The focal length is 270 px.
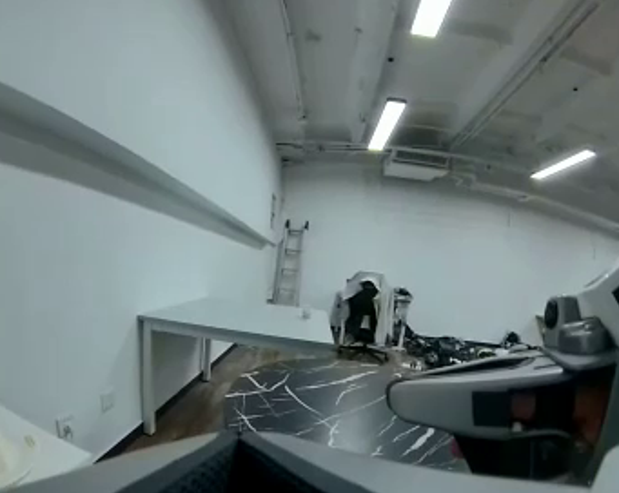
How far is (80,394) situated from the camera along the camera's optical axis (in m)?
0.74

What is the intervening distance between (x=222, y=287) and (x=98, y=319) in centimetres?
166.1

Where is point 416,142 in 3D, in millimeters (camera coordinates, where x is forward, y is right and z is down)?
(4711, 1827, -1766)

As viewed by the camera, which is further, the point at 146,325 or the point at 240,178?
the point at 240,178

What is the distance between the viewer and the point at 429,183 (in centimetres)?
513.9

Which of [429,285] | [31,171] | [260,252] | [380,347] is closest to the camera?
[31,171]

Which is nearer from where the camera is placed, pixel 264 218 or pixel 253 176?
pixel 253 176

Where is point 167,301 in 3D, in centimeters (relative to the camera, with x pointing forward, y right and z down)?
(152.0, -87.0, 32.8)

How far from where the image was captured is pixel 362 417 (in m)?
0.60

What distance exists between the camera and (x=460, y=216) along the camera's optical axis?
16.517 ft

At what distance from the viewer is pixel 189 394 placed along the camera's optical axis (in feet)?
5.78

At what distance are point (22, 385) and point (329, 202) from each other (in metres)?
4.98

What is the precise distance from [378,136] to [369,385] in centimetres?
340.8

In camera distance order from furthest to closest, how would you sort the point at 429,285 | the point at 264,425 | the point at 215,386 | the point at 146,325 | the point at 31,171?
the point at 429,285 > the point at 215,386 > the point at 146,325 > the point at 31,171 > the point at 264,425

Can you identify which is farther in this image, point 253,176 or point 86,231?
point 253,176

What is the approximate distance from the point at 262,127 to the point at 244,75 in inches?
35.32

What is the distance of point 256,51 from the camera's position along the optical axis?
98.59 inches

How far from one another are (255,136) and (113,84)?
234.0 cm

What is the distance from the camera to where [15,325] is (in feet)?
1.67

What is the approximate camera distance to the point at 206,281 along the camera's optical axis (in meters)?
2.13

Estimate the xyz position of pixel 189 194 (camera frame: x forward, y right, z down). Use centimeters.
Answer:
(165.9, -74.7, -35.5)

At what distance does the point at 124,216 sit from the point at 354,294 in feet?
8.42

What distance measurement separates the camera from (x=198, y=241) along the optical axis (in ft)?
6.50
